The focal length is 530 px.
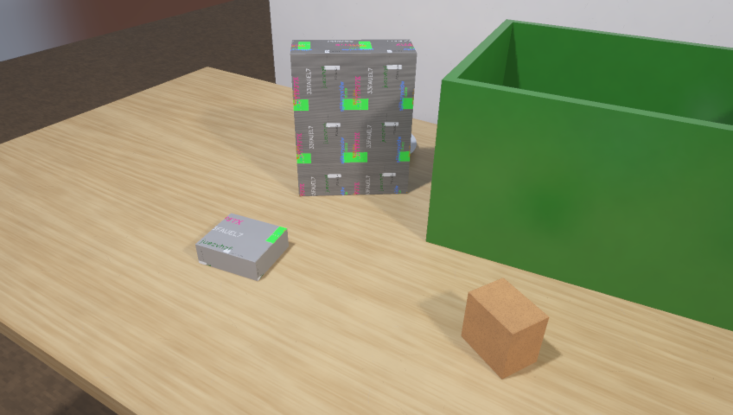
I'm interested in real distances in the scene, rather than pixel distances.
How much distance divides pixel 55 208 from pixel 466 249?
571mm

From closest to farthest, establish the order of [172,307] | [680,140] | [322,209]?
[680,140], [172,307], [322,209]

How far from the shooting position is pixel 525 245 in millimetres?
633

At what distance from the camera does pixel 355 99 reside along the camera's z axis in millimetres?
707

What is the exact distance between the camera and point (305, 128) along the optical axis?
72.4 centimetres

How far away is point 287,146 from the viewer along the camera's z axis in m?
0.919

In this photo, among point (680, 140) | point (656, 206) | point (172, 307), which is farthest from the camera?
point (172, 307)

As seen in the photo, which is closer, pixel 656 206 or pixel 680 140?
pixel 680 140

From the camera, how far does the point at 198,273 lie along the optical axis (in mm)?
636

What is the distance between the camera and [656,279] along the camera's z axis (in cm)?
58.1

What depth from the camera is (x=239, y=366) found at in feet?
1.711

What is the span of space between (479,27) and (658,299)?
2.422ft

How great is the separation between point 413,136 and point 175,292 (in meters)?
0.494

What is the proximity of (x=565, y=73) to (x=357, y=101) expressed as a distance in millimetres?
326

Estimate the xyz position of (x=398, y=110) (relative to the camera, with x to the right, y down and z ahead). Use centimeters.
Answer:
(4.3, -13.2, 72.0)

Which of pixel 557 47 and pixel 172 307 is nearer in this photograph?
pixel 172 307

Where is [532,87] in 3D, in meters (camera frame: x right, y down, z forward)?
(0.258, -0.186, 0.823)

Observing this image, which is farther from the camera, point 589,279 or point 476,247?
point 476,247

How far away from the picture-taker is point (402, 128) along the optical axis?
2.413ft

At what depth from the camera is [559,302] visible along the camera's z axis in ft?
1.986

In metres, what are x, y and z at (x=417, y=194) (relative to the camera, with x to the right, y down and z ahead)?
(0.077, -0.020, 0.796)

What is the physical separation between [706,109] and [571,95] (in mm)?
177

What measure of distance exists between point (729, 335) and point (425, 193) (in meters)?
0.409
